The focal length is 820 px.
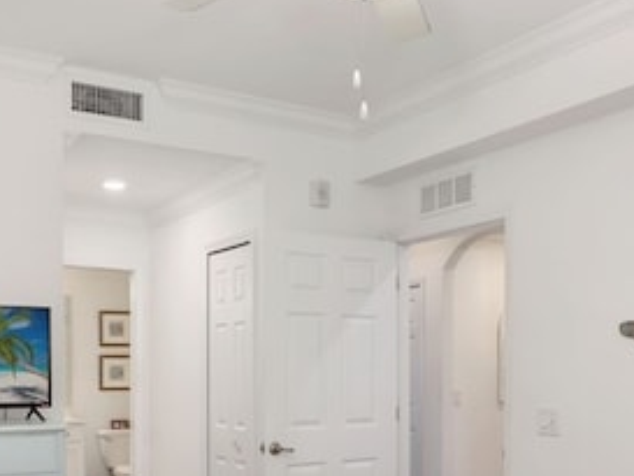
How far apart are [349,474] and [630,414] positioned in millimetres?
1701

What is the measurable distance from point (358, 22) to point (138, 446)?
3.53m

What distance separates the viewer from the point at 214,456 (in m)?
4.85

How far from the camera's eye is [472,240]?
21.4ft

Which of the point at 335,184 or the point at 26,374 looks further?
the point at 335,184

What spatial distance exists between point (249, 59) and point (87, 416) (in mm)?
4373

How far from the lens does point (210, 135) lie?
4.43 m

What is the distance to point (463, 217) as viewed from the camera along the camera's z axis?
14.4 feet

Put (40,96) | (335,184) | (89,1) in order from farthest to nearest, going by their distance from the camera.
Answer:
(335,184) > (40,96) > (89,1)

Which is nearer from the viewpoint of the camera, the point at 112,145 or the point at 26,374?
the point at 26,374

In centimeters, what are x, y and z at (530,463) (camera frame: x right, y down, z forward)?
(102, 108, 380)

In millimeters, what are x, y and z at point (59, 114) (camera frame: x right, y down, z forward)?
(-1224, -567, 3992)

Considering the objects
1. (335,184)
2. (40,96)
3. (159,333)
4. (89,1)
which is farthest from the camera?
(159,333)

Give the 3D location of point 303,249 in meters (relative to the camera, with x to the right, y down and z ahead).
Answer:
(-0.08, 0.08, 4.56)

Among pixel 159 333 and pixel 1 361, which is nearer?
pixel 1 361

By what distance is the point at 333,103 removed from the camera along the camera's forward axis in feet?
15.0

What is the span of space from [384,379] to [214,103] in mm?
1812

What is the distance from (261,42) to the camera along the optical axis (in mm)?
3739

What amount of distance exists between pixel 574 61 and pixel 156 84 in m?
2.00

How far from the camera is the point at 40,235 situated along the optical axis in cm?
388

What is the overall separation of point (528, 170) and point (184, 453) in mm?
2849

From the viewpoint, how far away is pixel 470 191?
4.38 meters

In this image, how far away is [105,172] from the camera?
488 cm
